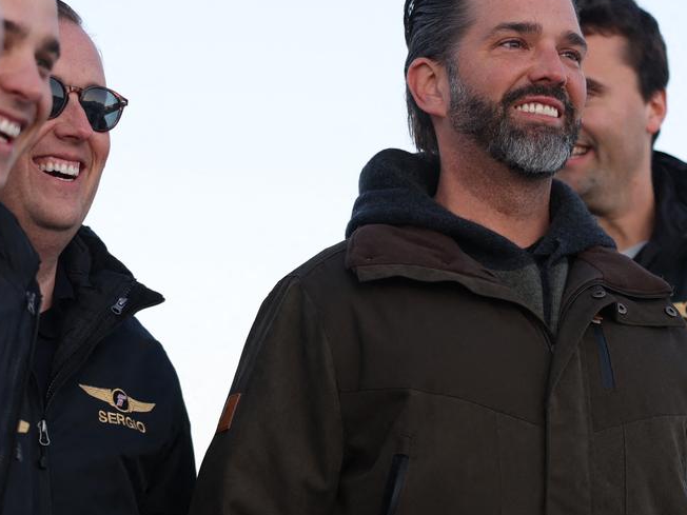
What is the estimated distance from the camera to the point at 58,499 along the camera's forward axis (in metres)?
4.20

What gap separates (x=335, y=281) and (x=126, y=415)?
77 cm

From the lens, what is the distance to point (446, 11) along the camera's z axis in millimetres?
5313

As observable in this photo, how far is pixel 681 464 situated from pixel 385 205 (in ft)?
3.98

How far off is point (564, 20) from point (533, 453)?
172 centimetres

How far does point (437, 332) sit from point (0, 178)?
4.87 feet

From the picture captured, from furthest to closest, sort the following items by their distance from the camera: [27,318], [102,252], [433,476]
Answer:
1. [102,252]
2. [433,476]
3. [27,318]

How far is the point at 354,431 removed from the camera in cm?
422

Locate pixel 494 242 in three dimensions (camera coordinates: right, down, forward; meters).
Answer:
(0.47, -0.05, 4.54)

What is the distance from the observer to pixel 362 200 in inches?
190

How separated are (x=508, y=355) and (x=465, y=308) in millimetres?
197

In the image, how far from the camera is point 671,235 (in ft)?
19.4

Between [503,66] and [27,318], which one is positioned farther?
[503,66]

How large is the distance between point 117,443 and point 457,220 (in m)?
1.24

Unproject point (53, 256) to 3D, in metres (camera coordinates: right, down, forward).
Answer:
(-0.94, 0.00, 4.74)

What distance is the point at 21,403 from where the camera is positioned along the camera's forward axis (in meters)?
3.08

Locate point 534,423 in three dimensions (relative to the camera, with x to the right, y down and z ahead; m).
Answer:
(0.54, 0.47, 4.18)

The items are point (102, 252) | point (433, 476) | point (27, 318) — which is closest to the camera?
point (27, 318)

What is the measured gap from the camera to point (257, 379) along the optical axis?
4352 millimetres

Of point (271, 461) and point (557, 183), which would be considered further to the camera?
point (557, 183)

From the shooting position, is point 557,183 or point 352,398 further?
point 557,183

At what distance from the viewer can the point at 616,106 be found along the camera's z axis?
637 centimetres

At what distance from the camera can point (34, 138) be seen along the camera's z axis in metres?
3.52
